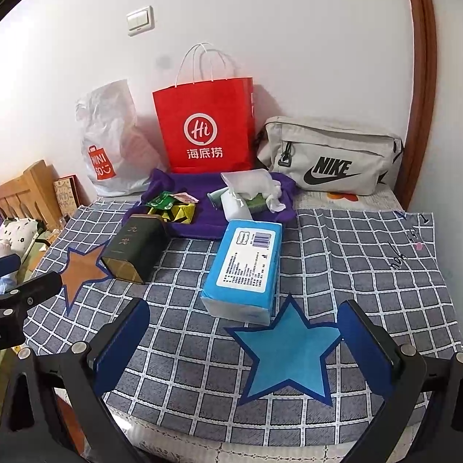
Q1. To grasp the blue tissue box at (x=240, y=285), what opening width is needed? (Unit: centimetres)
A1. ~9.0 centimetres.

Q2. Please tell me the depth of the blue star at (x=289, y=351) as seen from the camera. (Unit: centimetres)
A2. ~26.1 centimetres.

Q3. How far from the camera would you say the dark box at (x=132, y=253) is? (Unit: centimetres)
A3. ~33.2 centimetres.

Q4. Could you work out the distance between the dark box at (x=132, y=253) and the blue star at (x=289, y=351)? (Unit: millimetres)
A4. ~276 millimetres.

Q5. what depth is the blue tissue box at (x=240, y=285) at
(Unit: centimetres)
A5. ~28.5 centimetres.

